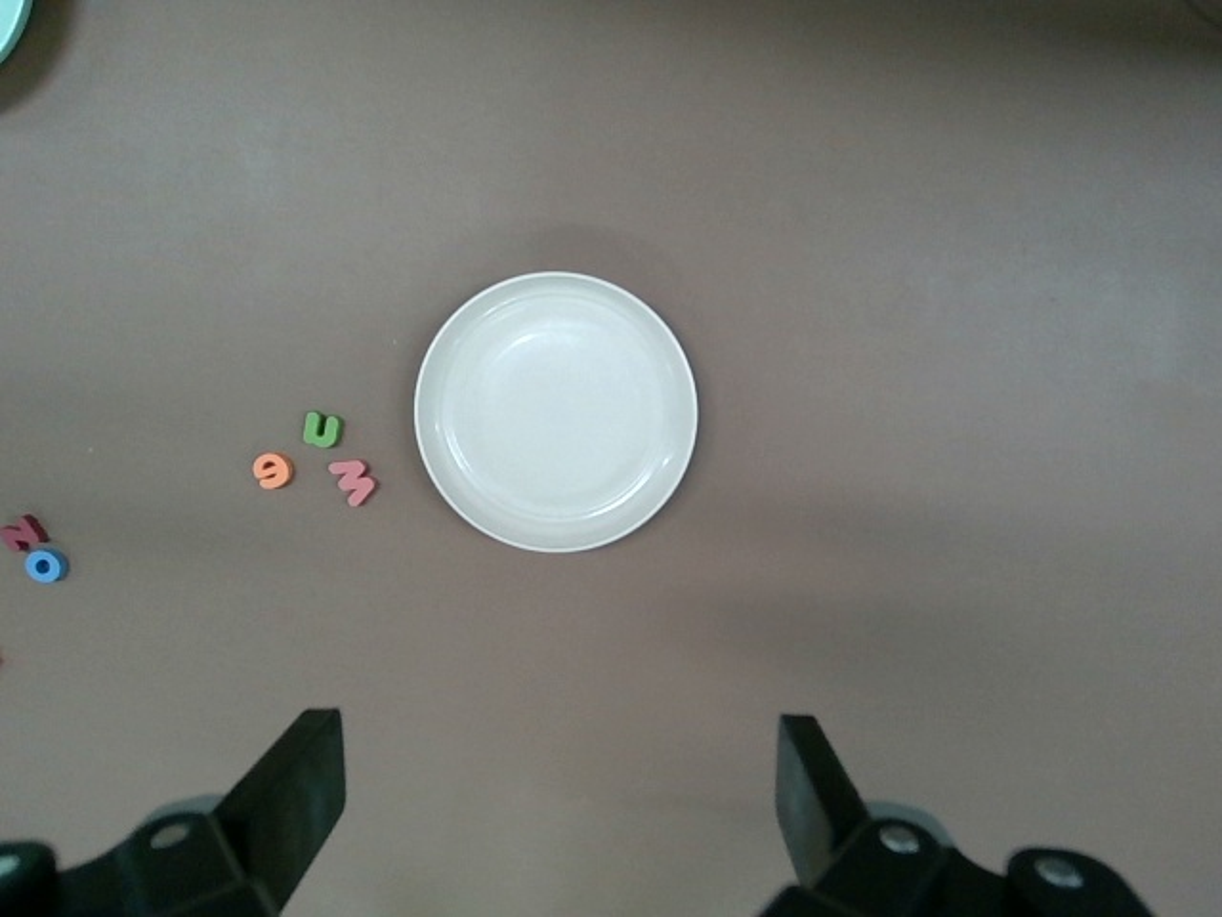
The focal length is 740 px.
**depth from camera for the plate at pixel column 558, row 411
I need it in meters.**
~0.537 meters.

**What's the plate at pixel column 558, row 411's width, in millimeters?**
~198 millimeters.

